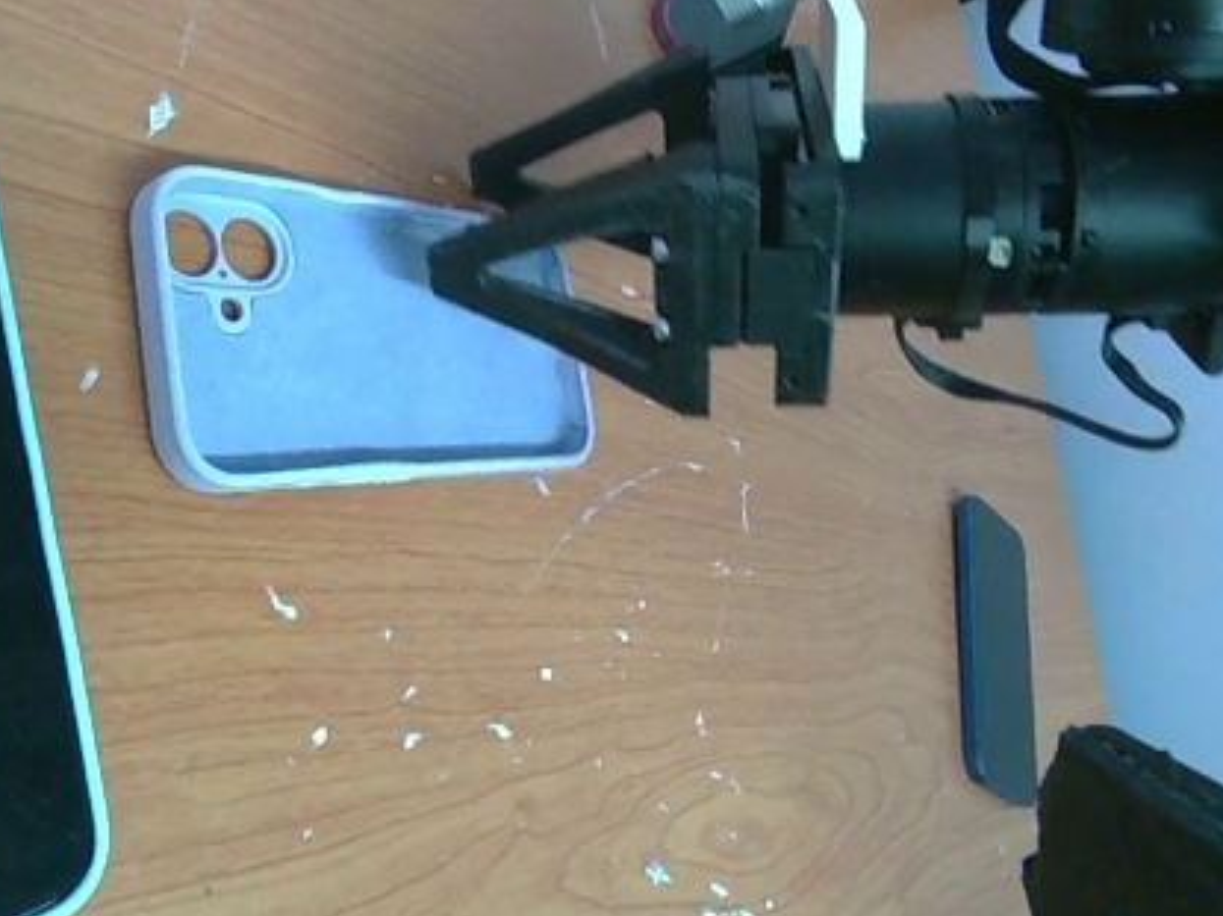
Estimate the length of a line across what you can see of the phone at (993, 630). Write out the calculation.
Real span ≈ 14.9 cm
Endpoints: (988, 504), (1001, 795)
Span in the image = √((1001 − 988)² + (795 − 504)²) = 291 px
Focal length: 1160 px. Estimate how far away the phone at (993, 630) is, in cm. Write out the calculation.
Distance = focal length × real span / span in the image = 1160 × 14.9 / 291 = 59.4 cm
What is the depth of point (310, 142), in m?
0.312
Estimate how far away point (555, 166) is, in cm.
39.9
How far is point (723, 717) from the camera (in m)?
0.394
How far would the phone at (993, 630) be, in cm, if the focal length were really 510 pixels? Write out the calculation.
Distance = focal length × real span / span in the image = 510 × 14.9 / 291 = 26.1 cm
